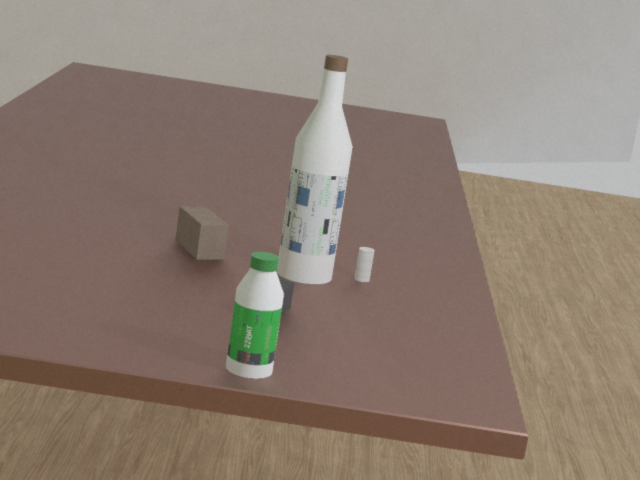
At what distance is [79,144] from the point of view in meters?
2.42

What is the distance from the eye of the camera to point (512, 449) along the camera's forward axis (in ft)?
4.71

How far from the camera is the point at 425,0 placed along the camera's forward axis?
6.01 m

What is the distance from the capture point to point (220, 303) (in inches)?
66.69

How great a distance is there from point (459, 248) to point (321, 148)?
0.43 m

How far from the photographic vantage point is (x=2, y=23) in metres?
4.91

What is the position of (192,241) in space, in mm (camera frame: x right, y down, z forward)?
(-175, 2, 1870)

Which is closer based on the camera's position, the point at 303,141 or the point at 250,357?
the point at 250,357

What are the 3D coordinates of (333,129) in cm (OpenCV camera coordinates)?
(1.8, -14.4, 178.3)

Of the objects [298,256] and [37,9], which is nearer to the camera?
[298,256]

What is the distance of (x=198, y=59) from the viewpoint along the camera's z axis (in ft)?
17.81

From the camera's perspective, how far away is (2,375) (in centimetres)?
143.9

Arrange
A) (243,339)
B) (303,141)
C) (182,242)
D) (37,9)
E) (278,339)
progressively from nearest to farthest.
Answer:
(243,339) < (278,339) < (303,141) < (182,242) < (37,9)

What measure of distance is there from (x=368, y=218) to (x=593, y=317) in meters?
2.30

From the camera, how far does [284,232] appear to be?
1.83m

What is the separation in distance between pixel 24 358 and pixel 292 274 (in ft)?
1.59

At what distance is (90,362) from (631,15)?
5.80m
